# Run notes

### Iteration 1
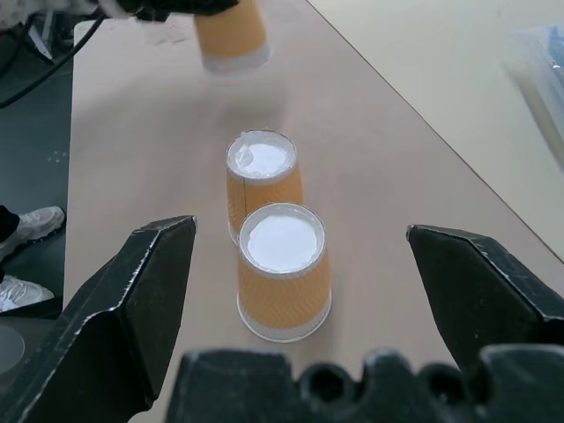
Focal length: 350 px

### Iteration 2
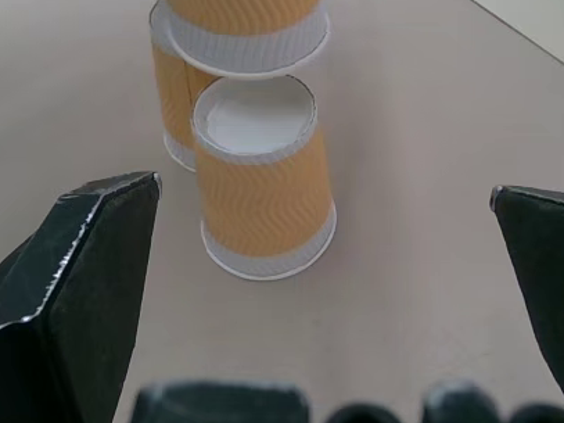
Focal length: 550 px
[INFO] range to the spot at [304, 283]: 0.271 m
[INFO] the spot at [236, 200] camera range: 0.229 m
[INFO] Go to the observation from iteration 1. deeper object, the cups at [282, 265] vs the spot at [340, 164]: the spot at [340, 164]
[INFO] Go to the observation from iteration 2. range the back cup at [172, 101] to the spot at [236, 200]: 0.076 m
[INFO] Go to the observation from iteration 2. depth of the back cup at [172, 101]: 0.273 m
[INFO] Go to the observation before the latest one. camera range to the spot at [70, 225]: 0.305 m
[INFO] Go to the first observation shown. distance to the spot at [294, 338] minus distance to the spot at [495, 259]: 0.176 m
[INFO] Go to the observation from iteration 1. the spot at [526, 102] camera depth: 0.420 m
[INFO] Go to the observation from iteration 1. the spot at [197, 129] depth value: 0.387 m
